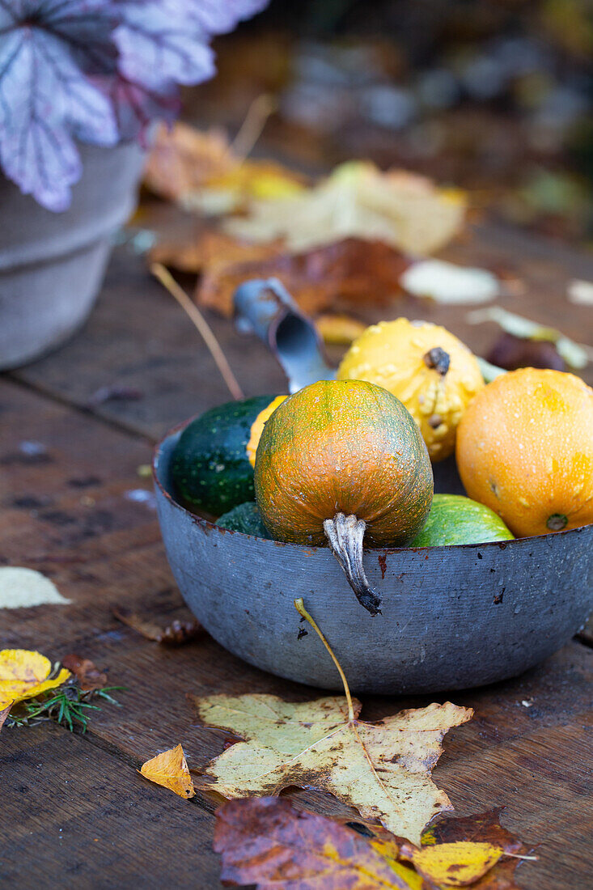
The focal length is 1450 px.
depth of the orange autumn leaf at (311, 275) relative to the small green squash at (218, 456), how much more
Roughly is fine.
16 inches

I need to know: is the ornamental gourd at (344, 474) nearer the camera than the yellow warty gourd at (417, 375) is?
yes

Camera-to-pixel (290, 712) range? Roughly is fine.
25 inches

